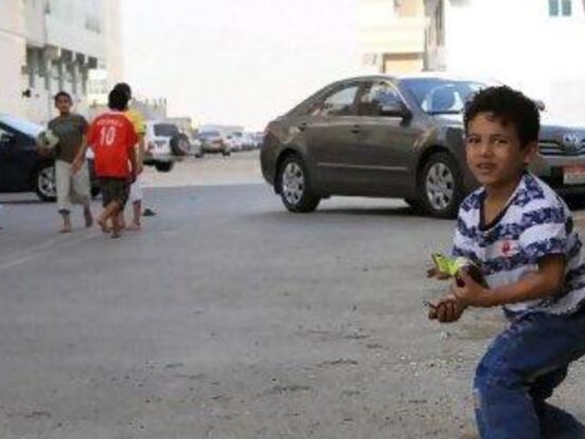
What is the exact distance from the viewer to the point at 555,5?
5382 centimetres

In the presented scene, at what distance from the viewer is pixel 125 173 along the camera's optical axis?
16296 millimetres

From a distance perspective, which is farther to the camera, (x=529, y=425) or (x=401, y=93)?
(x=401, y=93)

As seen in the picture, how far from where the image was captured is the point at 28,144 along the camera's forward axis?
24716mm

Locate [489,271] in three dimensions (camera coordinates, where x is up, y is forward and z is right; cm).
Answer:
(-14, 445, 55)

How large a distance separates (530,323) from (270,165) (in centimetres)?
1490

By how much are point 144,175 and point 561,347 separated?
3722 cm

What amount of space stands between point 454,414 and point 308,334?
2507mm

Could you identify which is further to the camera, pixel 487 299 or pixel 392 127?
pixel 392 127

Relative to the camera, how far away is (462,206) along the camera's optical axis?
14.8 ft

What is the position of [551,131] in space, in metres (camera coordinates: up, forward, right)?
(0.95, 17.23, 2.79)

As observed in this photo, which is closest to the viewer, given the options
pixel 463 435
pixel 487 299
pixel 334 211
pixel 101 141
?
pixel 487 299

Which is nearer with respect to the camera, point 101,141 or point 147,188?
point 101,141

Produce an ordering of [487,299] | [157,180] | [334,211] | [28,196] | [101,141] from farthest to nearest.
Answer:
[157,180] → [28,196] → [334,211] → [101,141] → [487,299]

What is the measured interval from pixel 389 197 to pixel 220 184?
13.0 meters

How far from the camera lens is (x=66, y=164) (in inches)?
681

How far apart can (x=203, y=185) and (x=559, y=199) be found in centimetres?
2574

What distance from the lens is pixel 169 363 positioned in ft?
24.7

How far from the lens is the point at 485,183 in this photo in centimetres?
444

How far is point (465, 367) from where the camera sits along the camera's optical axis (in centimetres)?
710

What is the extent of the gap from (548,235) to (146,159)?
138 feet

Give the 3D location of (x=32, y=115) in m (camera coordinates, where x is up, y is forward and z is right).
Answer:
(4.81, 74.00, -12.03)

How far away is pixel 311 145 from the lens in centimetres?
1857
